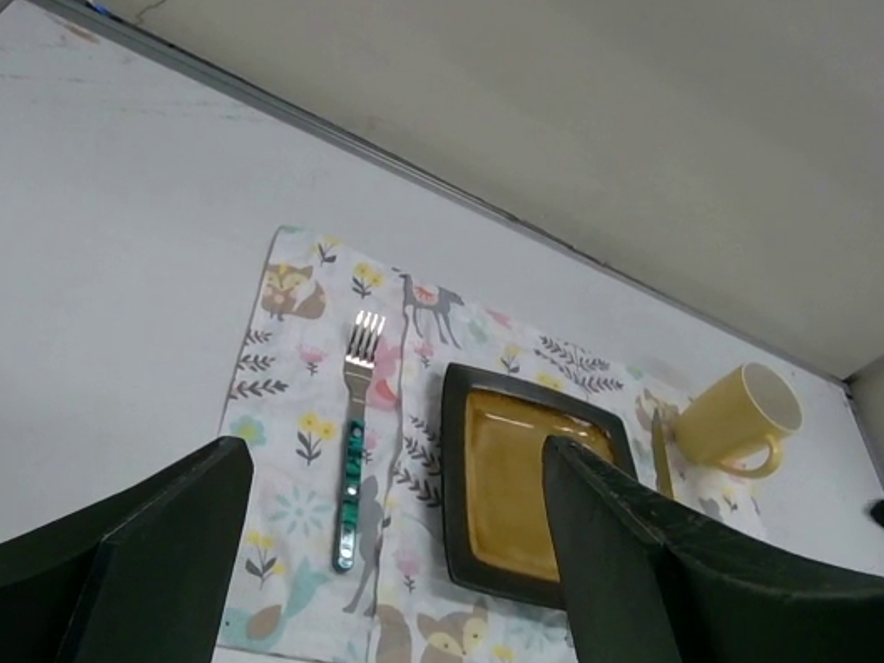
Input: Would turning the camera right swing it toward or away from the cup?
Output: toward
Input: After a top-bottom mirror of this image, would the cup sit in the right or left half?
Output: right
